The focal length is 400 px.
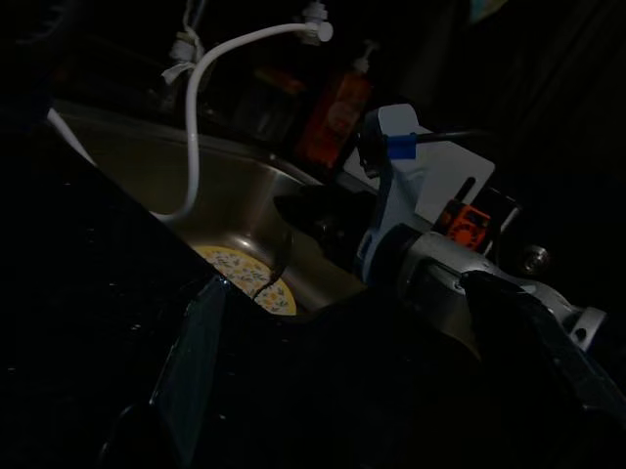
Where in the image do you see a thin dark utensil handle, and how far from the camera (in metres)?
[277,258], 0.790 metres

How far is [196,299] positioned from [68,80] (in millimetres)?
501

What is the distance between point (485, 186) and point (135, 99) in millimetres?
726

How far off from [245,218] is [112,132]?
332 millimetres

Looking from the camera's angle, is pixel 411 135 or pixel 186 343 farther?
pixel 411 135

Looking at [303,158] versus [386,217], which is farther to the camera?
[303,158]

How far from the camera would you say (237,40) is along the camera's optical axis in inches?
19.80

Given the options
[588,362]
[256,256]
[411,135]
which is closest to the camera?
[588,362]

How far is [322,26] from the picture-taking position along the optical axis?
0.603m

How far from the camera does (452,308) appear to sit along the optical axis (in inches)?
10.33

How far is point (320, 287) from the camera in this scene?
76.8 cm

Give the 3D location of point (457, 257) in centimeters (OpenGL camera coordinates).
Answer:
(9.7, -1.9, -27.1)

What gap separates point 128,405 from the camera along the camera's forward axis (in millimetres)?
62

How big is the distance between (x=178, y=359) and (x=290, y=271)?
711mm

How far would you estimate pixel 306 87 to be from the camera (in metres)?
0.815

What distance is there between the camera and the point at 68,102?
0.443 metres

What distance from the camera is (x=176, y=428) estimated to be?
2.70 inches

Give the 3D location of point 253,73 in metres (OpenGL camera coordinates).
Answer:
(-0.120, 0.301, -0.757)
